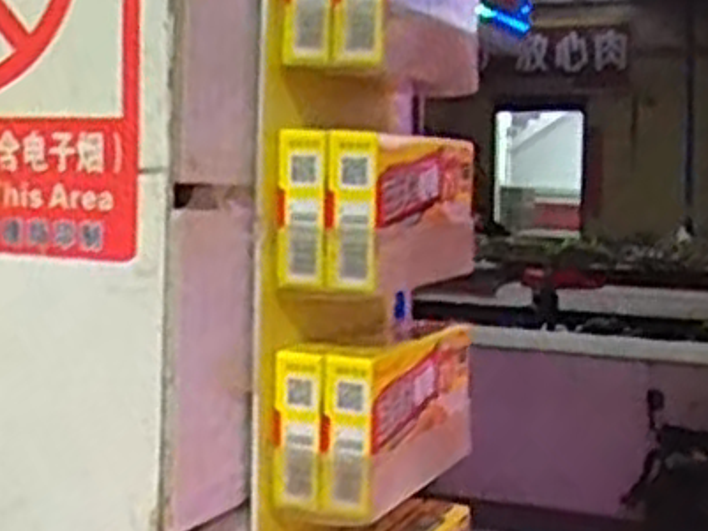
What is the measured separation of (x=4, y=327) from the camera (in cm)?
50.4

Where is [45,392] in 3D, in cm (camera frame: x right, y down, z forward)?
(-13.5, 5.6, 50.1)

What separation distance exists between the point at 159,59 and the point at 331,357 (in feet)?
0.518

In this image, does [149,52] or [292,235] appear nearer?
[149,52]

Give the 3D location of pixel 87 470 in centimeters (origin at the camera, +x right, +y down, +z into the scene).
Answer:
(-11.5, 8.8, 49.7)

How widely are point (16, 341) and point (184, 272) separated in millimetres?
86

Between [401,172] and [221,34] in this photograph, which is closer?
[221,34]

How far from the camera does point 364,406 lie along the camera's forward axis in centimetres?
52.2

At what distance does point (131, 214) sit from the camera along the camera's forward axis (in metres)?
0.481

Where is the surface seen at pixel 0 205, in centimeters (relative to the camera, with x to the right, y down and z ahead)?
(-15.8, -2.7, 50.8)

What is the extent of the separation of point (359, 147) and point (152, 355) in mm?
131

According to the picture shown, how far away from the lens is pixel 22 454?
510mm

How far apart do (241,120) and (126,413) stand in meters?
0.137

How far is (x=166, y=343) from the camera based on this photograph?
479 mm

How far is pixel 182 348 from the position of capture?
48.5 cm

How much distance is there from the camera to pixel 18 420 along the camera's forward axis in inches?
20.05

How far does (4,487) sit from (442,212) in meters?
0.255

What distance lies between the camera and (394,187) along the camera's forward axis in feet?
1.765

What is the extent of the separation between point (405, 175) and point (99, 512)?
20.7cm

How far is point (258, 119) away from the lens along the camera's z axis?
519 mm
